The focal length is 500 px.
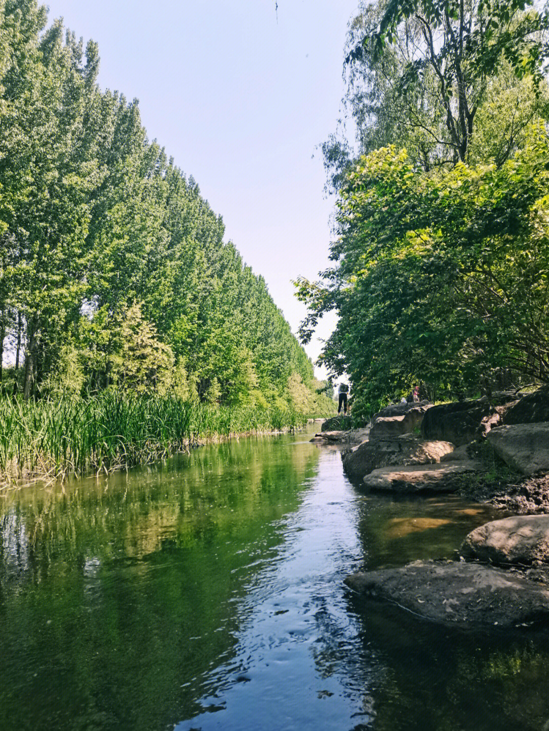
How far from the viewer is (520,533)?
430 cm

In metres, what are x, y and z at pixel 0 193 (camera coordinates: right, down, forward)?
(-9.79, -6.14, 18.05)

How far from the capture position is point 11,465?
1060 centimetres

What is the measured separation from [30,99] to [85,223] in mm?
4978

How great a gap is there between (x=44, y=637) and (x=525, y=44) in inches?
301

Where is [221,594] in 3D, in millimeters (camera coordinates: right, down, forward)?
(-443, 1913, 4211)

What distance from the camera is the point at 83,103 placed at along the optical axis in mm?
26328

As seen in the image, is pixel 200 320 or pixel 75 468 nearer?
pixel 75 468

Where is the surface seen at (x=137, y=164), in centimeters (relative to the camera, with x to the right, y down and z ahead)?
(-804, -1178, 2961)

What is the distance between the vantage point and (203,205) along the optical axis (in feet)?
152

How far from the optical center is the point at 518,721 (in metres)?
2.28

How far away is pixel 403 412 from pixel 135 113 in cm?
2607

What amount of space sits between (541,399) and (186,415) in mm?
12617

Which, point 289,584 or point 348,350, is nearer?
point 289,584

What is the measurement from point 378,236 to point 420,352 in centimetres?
272

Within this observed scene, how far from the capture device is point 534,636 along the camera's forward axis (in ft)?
10.3

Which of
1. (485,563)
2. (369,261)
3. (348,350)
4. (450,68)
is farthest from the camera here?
(369,261)

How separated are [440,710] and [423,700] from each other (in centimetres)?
11

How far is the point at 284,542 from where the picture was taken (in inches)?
225

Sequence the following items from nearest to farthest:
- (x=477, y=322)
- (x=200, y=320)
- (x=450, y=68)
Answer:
1. (x=450, y=68)
2. (x=477, y=322)
3. (x=200, y=320)

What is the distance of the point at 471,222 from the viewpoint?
8.16 meters

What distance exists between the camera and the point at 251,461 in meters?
15.8

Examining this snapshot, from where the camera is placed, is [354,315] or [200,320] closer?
[354,315]
